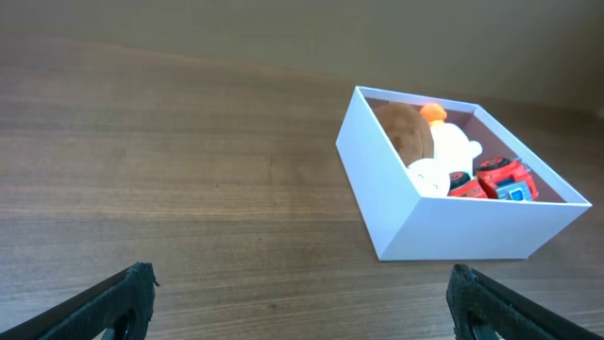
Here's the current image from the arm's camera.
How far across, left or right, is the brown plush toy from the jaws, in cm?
11.1 cm right.
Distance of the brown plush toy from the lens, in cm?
33.7 cm.
